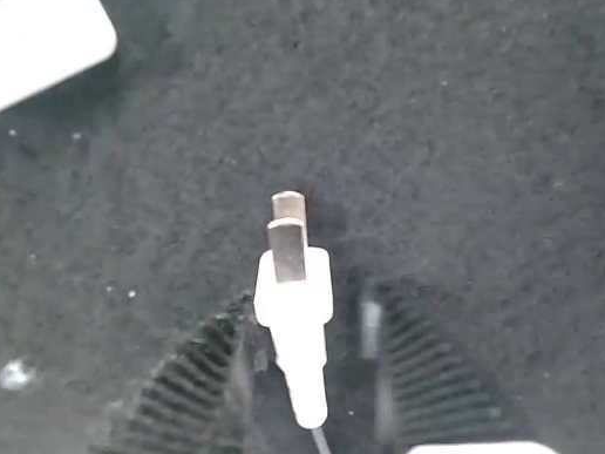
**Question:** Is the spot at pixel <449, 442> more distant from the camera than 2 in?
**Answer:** yes

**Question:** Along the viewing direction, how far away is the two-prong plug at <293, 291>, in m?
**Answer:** 0.102 m

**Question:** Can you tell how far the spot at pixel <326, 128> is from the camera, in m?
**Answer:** 0.106 m

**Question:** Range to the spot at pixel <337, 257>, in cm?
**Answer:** 11.7 cm

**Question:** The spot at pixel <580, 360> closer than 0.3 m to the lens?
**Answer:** yes

